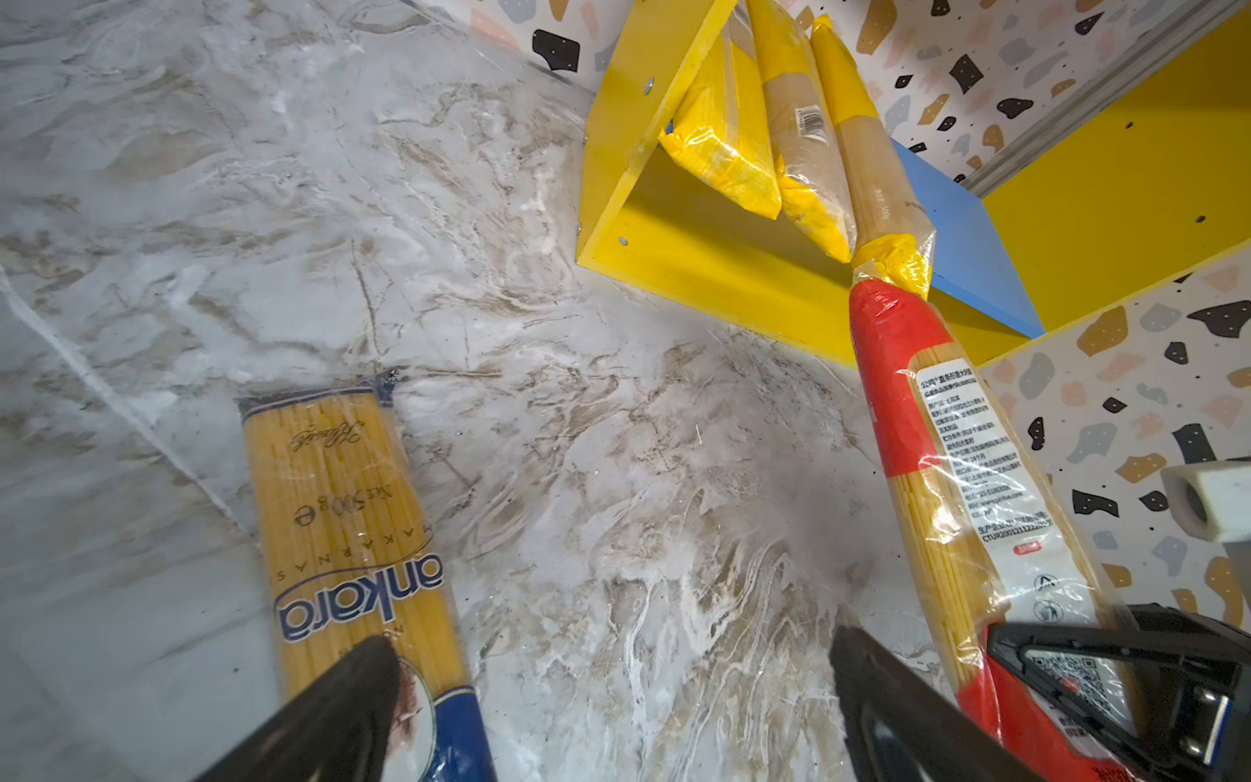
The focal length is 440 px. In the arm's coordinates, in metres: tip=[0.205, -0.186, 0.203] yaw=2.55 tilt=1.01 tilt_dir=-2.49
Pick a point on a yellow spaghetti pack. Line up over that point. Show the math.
Yellow spaghetti pack: at (354, 565)
Where the gripper would land: (462, 659)
Gap right in the picture ≈ -0.058 m
Gap up in the picture ≈ 0.040 m
Picture right, in the arm's axes = (cos(yaw), sin(yaw)) = (cos(2.55), sin(2.55)) = (-0.830, 0.558)
Picture up, in the arm's axes = (-sin(yaw), cos(yaw)) = (-0.558, -0.830)
Move = gap right · picture right + gap up · picture up = -0.058 · (-0.830, 0.558) + 0.040 · (-0.558, -0.830) = (0.026, -0.066) m
New position = tip + move = (0.205, -0.186) + (0.026, -0.066) = (0.231, -0.252) m
Length of the move = √(0.026² + (-0.066)²) = 0.071 m
Lined up before the move (within 0.02 m)? 0.071 ≥ 0.02, so no
